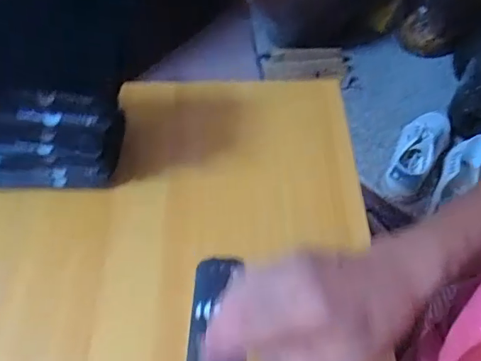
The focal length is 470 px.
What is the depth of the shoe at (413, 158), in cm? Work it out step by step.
Edges: (443, 113), (390, 193)
Real size across the view: about 19.3 cm
Size in pixels = sqrt((443 - 390)^2 + (193 - 113)^2) = 96 px
Distance from the camera = focal length * real size / size in pixels = 470 * 19.3 / 96 = 94.5 cm
